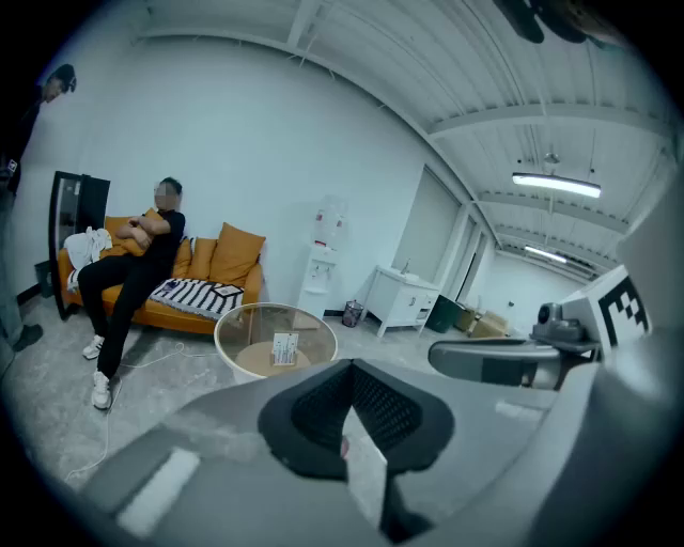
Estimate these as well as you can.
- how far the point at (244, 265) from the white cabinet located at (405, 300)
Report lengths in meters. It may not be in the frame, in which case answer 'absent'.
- Roughly 1.66 m
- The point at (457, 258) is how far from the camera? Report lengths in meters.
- Roughly 3.09 m
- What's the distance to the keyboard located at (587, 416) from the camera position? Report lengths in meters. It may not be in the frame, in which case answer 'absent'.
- absent
